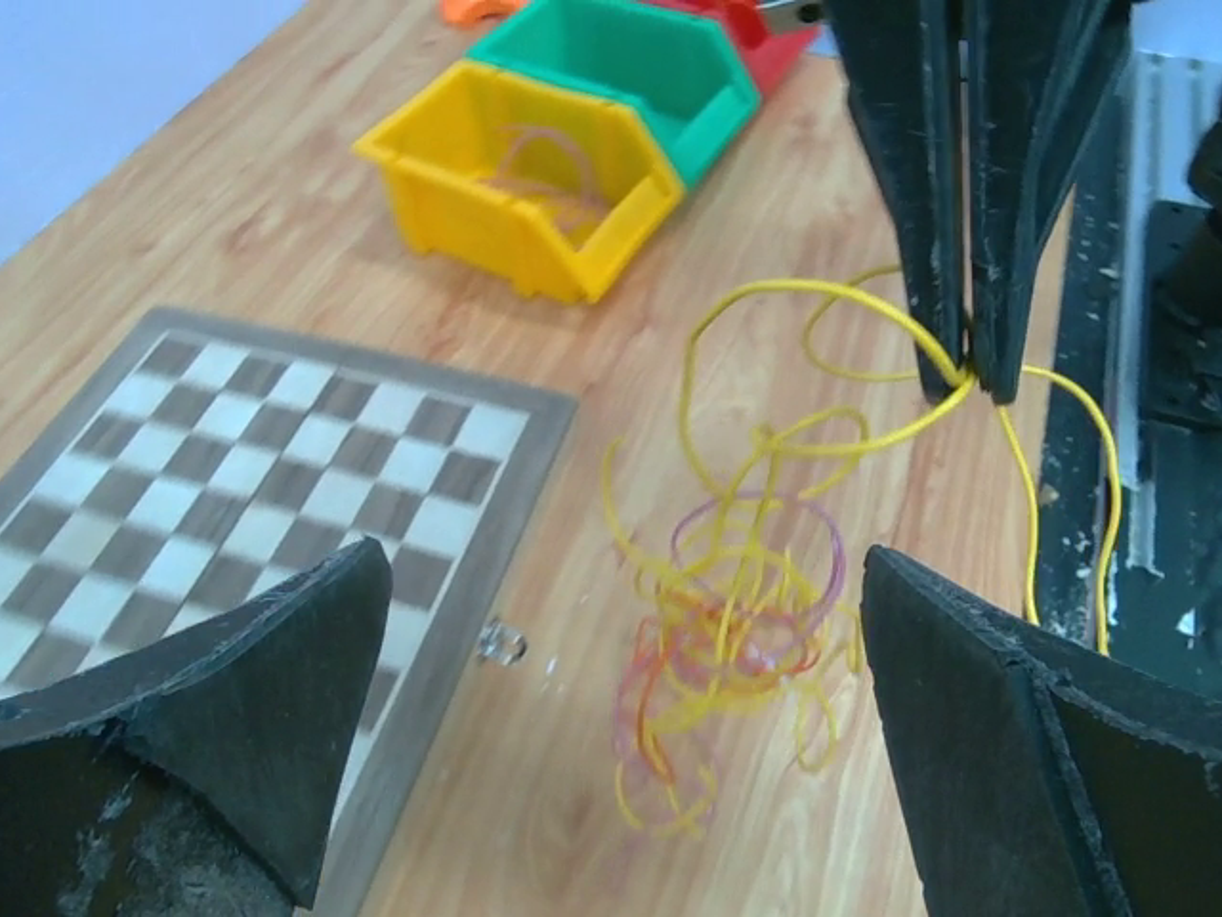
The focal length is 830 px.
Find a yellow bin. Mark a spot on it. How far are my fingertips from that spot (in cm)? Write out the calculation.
Where the fingertips would meet: at (621, 563), depth ≈ 14.9 cm
Yellow bin: at (522, 218), depth ≈ 48.2 cm
Forward = object depth - fingertip depth = 48.2 - 14.9 = 33.3 cm
Right of the fingertips ≈ -6.1 cm
Down from the fingertips ≈ -16.2 cm
Total distance = √(forward² + right² + down²) = √(33.3² + (-6.1)² + (-16.2)²) = 37.5 cm
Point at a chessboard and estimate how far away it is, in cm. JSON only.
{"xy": [252, 444], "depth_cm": 45.4}
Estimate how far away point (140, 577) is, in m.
0.408
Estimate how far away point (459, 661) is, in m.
0.380
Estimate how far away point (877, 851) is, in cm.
35.1
